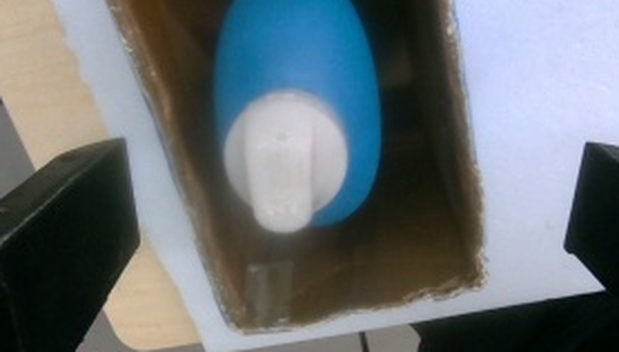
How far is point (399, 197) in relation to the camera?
252 millimetres

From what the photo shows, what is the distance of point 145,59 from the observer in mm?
151

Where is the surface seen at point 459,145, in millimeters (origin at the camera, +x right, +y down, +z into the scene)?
(50, -10, 161)

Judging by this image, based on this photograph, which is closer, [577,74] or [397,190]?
[397,190]

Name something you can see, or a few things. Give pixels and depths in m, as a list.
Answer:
- blue bottle (321, 67): 0.138 m
- box (455, 101): 0.150 m

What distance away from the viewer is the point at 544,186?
0.323 metres

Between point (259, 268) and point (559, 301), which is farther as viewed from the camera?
point (559, 301)

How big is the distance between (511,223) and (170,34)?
0.264m

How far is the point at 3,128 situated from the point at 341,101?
1180mm

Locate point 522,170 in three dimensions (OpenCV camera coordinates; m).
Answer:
(0.140, -0.004, 0.320)

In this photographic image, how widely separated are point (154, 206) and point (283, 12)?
0.263m

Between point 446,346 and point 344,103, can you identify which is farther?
point 446,346

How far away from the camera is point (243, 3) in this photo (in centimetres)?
14.9

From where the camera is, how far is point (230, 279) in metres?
0.183

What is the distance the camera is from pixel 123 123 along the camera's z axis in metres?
0.347

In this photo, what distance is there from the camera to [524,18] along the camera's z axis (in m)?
0.284

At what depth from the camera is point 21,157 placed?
110.4 centimetres

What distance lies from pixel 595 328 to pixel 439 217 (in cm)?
30.3
